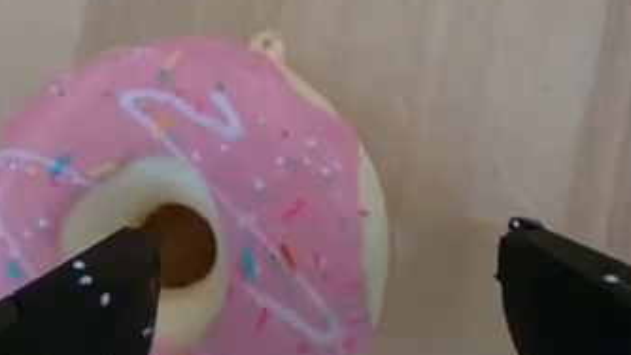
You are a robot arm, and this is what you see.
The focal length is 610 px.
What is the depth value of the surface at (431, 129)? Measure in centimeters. approximately 13.5 cm
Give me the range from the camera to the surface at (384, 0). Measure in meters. approximately 0.136 m
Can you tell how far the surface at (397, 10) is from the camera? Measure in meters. approximately 0.136 m
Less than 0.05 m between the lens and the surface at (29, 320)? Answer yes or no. no
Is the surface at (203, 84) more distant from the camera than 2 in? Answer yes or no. yes
